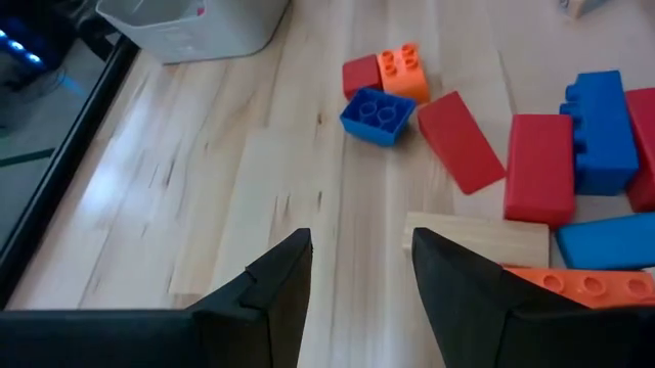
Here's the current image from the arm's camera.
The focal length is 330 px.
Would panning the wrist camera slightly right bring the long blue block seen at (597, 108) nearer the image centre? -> yes
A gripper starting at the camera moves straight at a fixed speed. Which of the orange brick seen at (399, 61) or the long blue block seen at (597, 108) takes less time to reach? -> the long blue block
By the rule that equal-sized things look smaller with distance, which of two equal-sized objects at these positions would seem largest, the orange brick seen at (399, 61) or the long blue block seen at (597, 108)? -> the long blue block
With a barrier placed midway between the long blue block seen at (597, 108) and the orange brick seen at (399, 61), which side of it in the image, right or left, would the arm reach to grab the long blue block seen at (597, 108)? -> right
